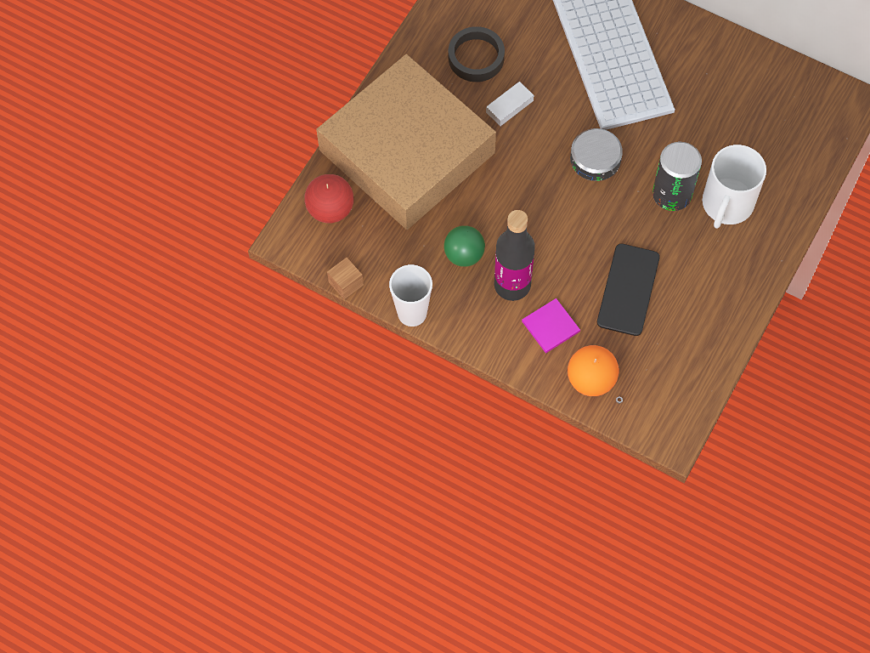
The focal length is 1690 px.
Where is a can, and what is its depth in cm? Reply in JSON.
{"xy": [596, 154], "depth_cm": 279.0}
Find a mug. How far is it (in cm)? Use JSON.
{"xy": [733, 184], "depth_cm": 280.0}
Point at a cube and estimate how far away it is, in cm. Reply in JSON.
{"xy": [345, 278], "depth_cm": 269.8}
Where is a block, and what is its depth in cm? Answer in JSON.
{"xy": [510, 104], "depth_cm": 284.9}
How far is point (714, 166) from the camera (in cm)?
273.5
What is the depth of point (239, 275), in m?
3.68
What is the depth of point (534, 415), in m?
3.54
